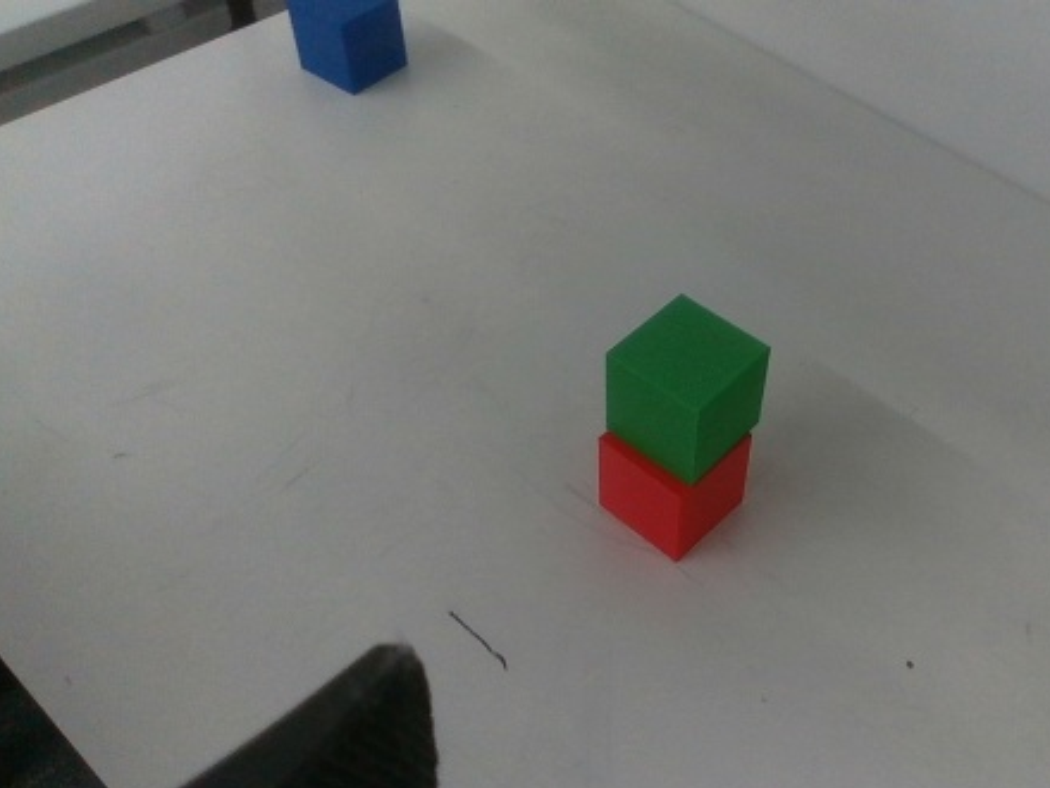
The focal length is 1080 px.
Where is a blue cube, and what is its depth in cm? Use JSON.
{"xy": [349, 46], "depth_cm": 69.5}
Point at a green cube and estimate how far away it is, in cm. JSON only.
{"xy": [688, 361], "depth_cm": 43.2}
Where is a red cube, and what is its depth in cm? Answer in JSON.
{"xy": [671, 509], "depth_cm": 47.2}
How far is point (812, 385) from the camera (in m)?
0.578
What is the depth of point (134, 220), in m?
0.622
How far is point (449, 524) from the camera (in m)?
0.502
